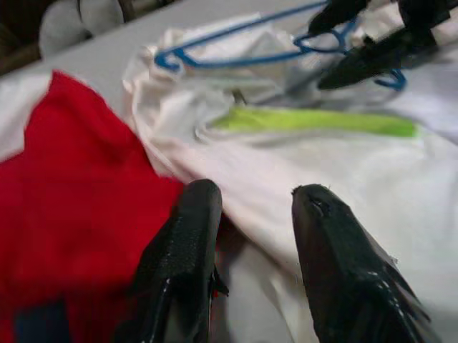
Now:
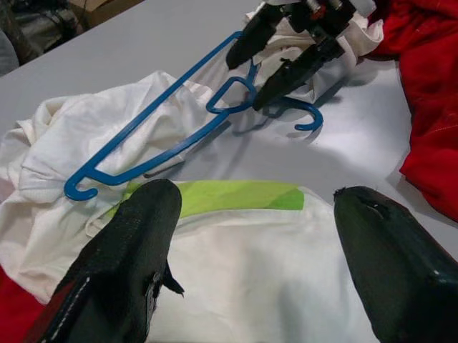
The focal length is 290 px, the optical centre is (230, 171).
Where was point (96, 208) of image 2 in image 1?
[209, 121]
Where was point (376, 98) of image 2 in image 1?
out of view
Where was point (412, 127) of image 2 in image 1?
out of view
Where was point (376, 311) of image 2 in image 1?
on the gripper
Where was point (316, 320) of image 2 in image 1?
[430, 234]
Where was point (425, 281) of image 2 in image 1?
on the gripper
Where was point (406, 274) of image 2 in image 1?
on the gripper
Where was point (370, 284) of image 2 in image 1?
on the gripper
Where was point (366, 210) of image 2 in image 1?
on the gripper
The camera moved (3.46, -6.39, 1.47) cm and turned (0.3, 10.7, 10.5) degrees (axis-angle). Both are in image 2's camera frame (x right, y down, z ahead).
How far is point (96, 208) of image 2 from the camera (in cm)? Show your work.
In image 1: (209, 121)
Lens distortion: small
Without the rotation = (209, 121) rotated by (-0.3, -10.7, -10.5) degrees = (144, 131)
Parallax in y = 131 − 208 = -77 px
Pixels from centre = 131 − 171 = -40 px
Depth = (focal length × move down − pixels from centre × move ahead) / parallax = (290 × (-6.39) − (-40) × 1.47) / (-77) = (-1853.1 − (-58.8)) / (-77) = -1794.3 / (-77) = 23.3 cm
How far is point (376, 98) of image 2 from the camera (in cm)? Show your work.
In image 1: out of view, so can't triangulate
Depth ≈ 29.2 cm
